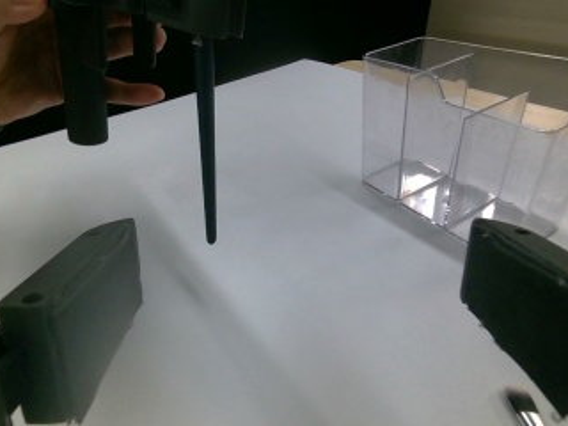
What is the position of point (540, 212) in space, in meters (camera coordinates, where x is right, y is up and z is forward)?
(0.141, 0.001, 0.217)

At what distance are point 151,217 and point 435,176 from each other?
21.3 centimetres

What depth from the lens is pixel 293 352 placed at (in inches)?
7.77

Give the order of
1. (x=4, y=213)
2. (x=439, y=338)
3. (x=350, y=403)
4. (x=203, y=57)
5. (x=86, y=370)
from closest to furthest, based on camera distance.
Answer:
(x=86, y=370) < (x=203, y=57) < (x=350, y=403) < (x=439, y=338) < (x=4, y=213)

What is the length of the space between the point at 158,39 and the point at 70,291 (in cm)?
18.5

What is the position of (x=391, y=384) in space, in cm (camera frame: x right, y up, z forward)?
(4.9, -7.8, 17.8)

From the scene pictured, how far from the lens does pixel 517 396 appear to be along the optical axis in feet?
0.545

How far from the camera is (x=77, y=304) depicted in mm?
63

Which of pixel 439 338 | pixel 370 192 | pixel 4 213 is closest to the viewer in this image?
pixel 439 338

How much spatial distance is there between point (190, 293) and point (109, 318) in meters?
0.166

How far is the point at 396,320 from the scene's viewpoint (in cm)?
20.6

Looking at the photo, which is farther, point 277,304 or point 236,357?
point 277,304

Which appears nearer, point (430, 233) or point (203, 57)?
point (203, 57)

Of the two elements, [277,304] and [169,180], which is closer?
[277,304]

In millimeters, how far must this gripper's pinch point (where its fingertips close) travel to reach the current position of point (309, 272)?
133

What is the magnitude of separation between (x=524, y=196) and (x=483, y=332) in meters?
0.073

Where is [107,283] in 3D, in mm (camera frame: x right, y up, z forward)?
(-35, -14, 74)

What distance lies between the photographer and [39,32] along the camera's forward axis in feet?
0.710

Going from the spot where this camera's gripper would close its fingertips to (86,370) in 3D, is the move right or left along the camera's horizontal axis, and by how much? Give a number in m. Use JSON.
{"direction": "left", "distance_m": 0.039}

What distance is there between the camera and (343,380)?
0.182 m

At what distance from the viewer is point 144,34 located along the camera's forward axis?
7.47 inches

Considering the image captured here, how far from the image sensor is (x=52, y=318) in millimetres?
57

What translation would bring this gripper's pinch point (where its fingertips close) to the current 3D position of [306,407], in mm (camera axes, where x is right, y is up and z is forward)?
(6, -81, 61)

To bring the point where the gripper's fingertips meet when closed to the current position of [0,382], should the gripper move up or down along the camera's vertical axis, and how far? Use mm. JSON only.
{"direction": "down", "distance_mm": 18}

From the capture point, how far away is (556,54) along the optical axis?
1.242 metres

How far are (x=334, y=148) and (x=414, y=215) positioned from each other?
12.1 centimetres

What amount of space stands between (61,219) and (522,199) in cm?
33.3
